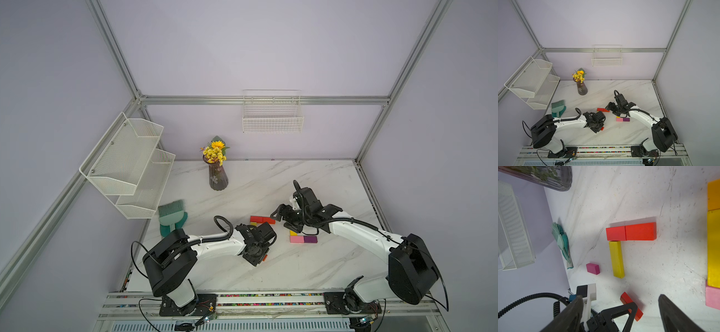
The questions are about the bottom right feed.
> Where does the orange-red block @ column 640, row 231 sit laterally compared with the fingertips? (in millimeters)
It comes to 37 millimeters right.
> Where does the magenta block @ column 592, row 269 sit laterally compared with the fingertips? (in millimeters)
It comes to 94 millimeters left.
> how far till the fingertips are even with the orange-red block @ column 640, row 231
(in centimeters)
Around 10.4 centimeters to go.
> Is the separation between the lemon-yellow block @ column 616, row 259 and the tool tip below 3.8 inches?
No
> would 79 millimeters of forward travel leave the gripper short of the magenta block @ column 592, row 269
Yes
